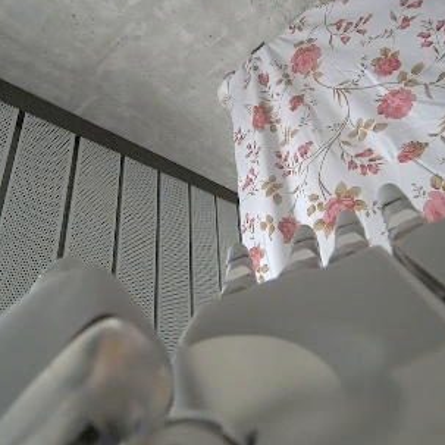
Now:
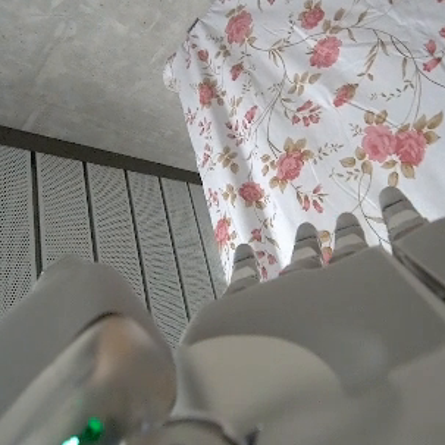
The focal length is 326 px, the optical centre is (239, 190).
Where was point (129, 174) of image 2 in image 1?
[162, 175]
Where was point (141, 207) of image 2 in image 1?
[167, 209]
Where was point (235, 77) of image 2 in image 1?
[294, 107]
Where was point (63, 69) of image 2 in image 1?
[124, 65]
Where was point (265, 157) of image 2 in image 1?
[313, 197]
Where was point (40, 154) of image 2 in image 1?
[84, 140]
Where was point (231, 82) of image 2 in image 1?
[288, 112]
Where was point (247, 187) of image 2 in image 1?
[287, 222]
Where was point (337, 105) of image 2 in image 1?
[401, 160]
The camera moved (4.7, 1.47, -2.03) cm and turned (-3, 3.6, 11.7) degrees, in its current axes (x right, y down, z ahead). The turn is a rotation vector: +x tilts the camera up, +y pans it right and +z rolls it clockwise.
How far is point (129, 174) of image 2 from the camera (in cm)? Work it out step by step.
Match in image 1: (162, 175)
Lens distortion: small
Corrected for the turn = (162, 175) rotated by (3, -3.6, -11.7) degrees = (137, 176)
Parallax in x = 137 - 129 = 8 px, too small to triangulate
Estimated depth ≈ 153.8 cm
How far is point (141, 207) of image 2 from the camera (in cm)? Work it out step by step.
Match in image 1: (167, 209)
Lens distortion: small
Corrected for the turn = (167, 209) rotated by (3, -3.6, -11.7) degrees = (149, 209)
Parallax in x = 149 - 141 = 8 px, too small to triangulate
Estimated depth ≈ 150.4 cm
